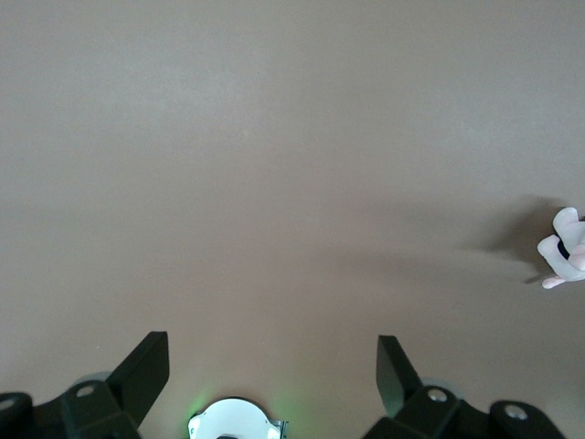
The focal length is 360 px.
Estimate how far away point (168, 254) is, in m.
0.644
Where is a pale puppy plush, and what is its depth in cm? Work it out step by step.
Location: (569, 270)
Edge pixels: (561, 210), (561, 283)
Span in pixels = 283 - 210 = 73 px
Physical span ~ 12.5 cm
Depth = focal length * physical span / span in pixels = 360 * 12.5 / 73 = 61.6 cm
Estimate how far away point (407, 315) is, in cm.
65.9
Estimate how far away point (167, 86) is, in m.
0.581
